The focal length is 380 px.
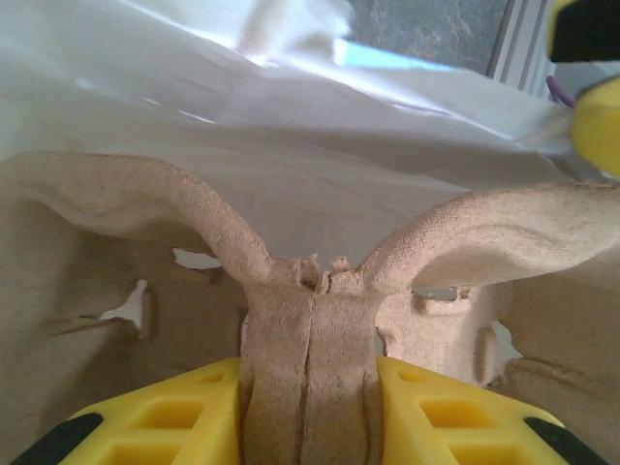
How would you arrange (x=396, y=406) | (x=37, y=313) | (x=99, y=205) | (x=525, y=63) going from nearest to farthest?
(x=396, y=406) → (x=99, y=205) → (x=37, y=313) → (x=525, y=63)

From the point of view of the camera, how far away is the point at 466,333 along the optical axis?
12.7 cm

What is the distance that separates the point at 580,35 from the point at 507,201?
40mm

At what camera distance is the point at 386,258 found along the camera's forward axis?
8.0cm

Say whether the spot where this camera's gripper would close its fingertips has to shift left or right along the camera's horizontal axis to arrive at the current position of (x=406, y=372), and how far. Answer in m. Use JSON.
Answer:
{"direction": "right", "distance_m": 0.020}

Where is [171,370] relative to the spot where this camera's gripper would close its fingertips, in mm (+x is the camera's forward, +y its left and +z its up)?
(33, 46, -11)

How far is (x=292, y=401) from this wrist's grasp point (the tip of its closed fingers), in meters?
0.02

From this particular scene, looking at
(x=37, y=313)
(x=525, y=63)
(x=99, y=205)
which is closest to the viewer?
(x=99, y=205)

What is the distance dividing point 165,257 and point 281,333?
57mm

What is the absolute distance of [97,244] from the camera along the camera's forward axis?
0.11m

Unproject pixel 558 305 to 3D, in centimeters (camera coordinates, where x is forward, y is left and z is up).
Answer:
(12.1, -8.1, -2.3)

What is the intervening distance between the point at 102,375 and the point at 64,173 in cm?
7.5

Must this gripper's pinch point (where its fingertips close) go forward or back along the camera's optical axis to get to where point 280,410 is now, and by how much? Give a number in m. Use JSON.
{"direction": "back", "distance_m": 0.022}

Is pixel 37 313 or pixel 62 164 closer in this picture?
pixel 62 164

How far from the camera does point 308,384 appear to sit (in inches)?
2.84

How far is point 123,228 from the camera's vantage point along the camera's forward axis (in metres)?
0.10

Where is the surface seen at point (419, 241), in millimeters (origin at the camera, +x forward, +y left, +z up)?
(78, -23, -2)

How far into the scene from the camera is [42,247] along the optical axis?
10.5 centimetres

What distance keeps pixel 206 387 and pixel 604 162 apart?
8.8cm

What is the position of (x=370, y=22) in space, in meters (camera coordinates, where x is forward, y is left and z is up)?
(0.411, -0.071, 0.229)

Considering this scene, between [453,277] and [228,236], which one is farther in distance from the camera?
[453,277]

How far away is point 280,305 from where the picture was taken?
0.08m

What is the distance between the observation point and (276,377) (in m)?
0.07

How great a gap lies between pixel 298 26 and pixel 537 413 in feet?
1.11

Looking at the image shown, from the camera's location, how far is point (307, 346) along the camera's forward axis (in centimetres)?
7.6

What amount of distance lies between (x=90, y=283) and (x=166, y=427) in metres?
0.07

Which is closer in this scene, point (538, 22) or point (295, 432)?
point (295, 432)
